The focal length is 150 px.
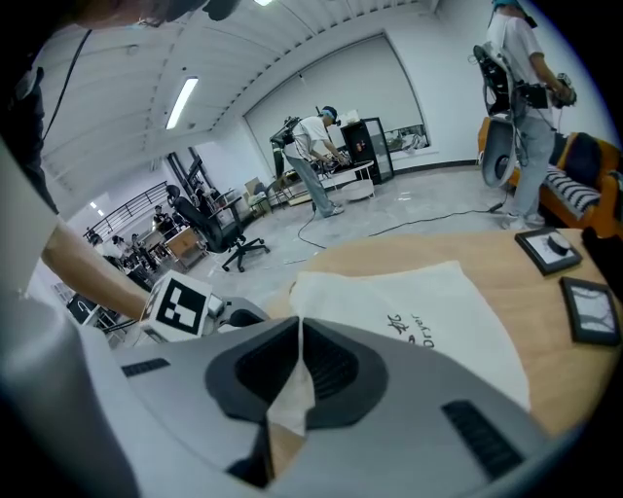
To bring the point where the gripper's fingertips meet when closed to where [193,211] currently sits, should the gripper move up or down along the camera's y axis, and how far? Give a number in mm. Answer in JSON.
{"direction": "up", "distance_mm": 404}

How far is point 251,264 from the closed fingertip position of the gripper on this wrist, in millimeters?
1585

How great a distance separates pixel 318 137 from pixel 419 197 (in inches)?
48.24

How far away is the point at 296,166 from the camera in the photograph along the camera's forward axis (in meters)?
1.472

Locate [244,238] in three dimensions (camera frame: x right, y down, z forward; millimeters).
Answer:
(-738, -113, 1721)

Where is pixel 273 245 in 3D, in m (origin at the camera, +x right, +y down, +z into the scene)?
(-0.392, -0.030, 1.759)

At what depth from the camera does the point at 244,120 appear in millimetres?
2633

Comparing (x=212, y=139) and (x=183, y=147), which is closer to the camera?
(x=183, y=147)

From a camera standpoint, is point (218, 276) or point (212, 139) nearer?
point (218, 276)

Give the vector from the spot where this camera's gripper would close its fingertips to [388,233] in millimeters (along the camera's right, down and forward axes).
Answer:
(649, -162, 935)

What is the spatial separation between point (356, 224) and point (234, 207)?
47.27 inches

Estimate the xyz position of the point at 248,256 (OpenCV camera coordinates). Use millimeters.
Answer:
(-715, 104, 1791)

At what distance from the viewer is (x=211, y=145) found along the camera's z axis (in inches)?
126.17

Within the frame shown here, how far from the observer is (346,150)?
7.753 ft

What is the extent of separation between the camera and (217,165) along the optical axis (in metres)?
3.584

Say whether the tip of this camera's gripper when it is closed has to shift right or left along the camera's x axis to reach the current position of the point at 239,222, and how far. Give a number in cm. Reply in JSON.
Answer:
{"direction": "left", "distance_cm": 65.6}

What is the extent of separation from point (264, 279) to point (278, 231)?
1.015 m

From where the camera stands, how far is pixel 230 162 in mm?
3387

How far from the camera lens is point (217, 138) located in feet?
9.889

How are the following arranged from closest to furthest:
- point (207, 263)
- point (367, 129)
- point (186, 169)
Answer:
point (367, 129) → point (207, 263) → point (186, 169)

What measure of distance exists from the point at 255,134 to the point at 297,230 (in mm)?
2812

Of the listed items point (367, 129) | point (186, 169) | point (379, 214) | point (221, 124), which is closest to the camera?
point (379, 214)

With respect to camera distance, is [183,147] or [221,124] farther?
[221,124]

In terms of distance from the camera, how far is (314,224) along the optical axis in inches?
69.41

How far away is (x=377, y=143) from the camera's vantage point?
71.12 inches

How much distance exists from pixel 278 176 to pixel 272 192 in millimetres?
2087

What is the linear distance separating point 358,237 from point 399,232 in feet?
1.059
